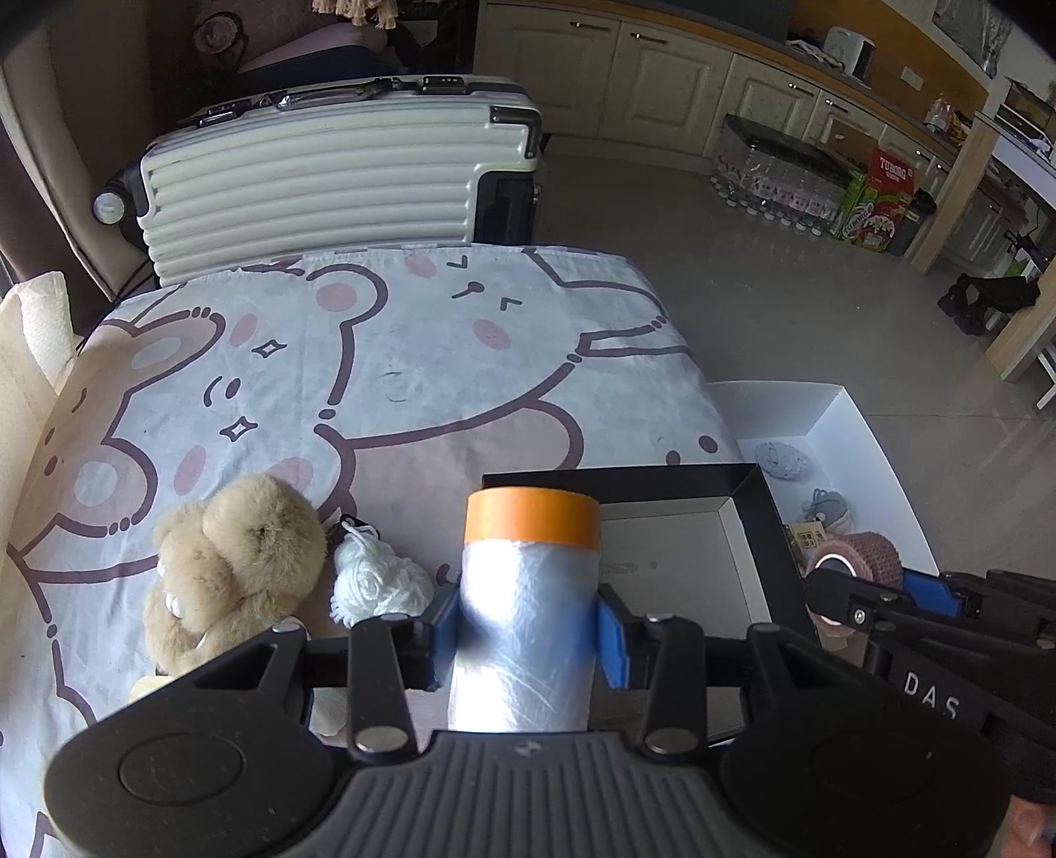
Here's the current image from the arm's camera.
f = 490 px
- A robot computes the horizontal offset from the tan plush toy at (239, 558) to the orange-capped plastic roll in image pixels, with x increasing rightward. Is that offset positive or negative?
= positive
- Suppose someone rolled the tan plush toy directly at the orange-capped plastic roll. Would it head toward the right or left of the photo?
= right
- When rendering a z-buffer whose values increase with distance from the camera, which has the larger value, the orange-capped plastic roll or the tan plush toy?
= the tan plush toy
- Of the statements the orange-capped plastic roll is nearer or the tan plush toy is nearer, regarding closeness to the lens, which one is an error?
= the tan plush toy is nearer
